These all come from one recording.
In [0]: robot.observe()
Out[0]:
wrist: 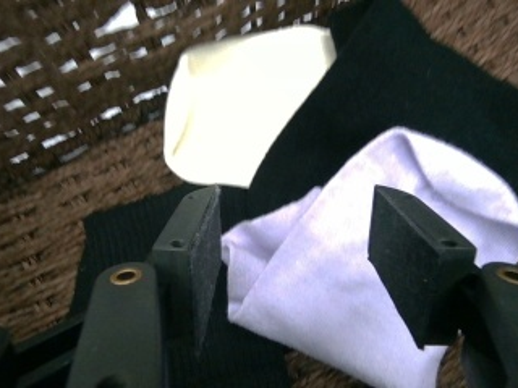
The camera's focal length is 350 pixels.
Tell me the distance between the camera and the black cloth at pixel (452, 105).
137 millimetres
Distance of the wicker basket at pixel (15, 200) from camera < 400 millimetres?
Yes
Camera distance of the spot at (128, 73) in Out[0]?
159 millimetres
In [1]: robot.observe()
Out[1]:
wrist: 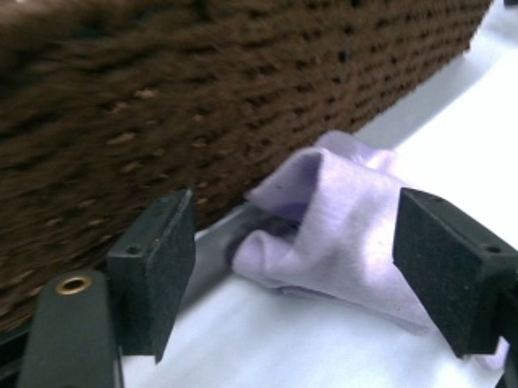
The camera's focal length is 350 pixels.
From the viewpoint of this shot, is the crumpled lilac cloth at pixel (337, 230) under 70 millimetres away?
No
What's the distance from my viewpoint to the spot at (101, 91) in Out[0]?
161 millimetres
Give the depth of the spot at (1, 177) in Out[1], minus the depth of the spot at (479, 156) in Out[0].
-53 millimetres
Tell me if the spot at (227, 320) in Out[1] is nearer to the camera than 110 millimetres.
No
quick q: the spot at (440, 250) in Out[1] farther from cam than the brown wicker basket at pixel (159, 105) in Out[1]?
No
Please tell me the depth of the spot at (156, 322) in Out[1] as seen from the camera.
71 millimetres
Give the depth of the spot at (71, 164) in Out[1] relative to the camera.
95 millimetres
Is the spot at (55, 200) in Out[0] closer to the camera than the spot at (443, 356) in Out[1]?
No
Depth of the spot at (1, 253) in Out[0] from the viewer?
170 millimetres
